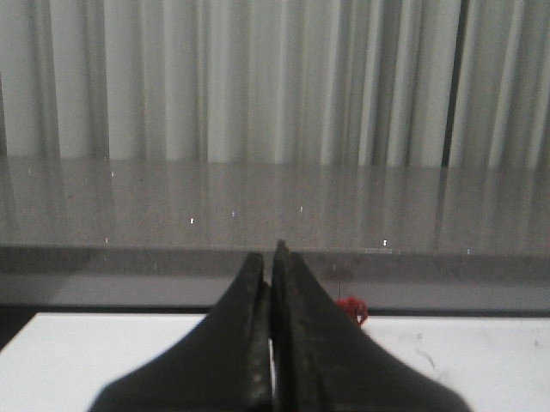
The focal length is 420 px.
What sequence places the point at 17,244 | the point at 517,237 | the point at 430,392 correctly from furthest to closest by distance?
the point at 517,237, the point at 17,244, the point at 430,392

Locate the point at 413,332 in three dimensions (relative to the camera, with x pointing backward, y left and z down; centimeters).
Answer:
(-55.7, -18.1, 19.1)

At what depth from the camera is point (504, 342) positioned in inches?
21.10

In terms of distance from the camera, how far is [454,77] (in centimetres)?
114.6

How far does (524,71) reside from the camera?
115.9cm

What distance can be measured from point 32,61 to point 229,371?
1274 mm

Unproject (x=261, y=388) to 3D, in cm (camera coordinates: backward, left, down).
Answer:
(-6.3, 0.2, 3.0)

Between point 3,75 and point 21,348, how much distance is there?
0.867m

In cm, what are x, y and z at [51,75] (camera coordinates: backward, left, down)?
(-111.8, 58.9, -29.5)

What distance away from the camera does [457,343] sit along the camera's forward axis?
0.533 m

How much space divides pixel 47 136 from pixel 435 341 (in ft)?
3.605

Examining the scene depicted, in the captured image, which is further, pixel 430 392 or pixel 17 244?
pixel 17 244

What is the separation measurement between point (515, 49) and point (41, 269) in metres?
1.191

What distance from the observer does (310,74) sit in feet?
3.822

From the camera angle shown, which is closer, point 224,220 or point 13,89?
point 224,220

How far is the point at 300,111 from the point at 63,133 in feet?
2.103

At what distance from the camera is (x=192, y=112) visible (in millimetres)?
1176

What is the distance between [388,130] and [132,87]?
2.322ft

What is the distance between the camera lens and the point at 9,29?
3.538 feet

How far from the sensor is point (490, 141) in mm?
1191

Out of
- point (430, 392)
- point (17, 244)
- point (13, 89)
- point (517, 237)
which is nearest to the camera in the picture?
point (430, 392)

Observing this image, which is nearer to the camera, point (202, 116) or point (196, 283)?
point (196, 283)

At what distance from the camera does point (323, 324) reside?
0.081 metres
